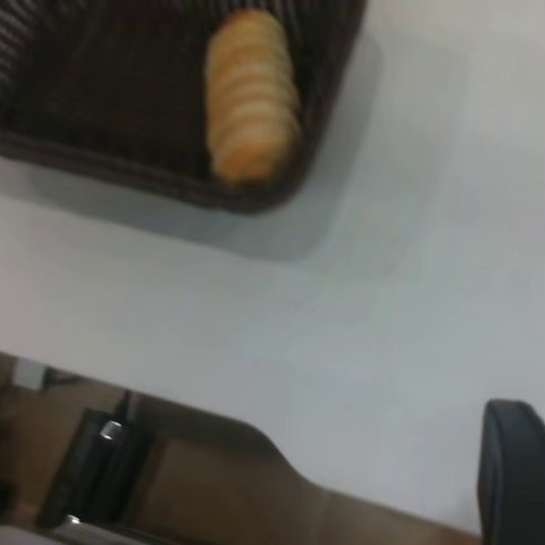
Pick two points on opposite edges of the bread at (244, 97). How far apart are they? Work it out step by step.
Physical span: about 6.3 cm
Edges: (204, 99), (297, 96)
Apparent span = sqrt((297 - 204)^2 + (99 - 96)^2) = 93 px
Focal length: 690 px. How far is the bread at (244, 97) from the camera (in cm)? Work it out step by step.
Distance = focal length * physical span / apparent span = 690 * 6.3 / 93 = 46.7 cm
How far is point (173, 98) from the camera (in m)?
0.533
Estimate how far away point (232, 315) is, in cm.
47.9
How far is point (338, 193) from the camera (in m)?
0.499
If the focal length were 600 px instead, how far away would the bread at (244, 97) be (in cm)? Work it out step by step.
Distance = focal length * physical span / apparent span = 600 * 6.3 / 93 = 40.6 cm
